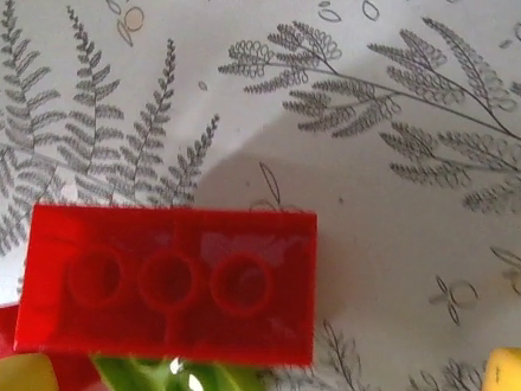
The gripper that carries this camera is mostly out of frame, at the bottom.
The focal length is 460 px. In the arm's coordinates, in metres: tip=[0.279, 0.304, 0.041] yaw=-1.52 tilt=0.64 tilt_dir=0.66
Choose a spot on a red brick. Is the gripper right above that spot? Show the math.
Red brick: pixel (167, 284)
Going straight down, the gripper lands at: (272, 374)
Gap right in the image ≈ -0.022 m
Gap up in the image ≈ 0.018 m
Image right, in the arm's axes = (cos(yaw), sin(yaw)) = (cos(-1.52), sin(-1.52)) = (0.051, -0.999)
Image up, in the arm's axes = (-sin(yaw), cos(yaw)) = (0.999, 0.051)
Move = gap right × image right + gap up × image up = -0.022 × (0.051, -0.999) + 0.018 × (0.999, 0.051) = (0.017, 0.023) m
New position = tip + move = (0.279, 0.304) + (0.017, 0.023) = (0.296, 0.327) m
Length of the move = √(0.017² + 0.023²) = 0.029 m
Lined up (within 0.02 m)? 0.029 ≥ 0.02, so no
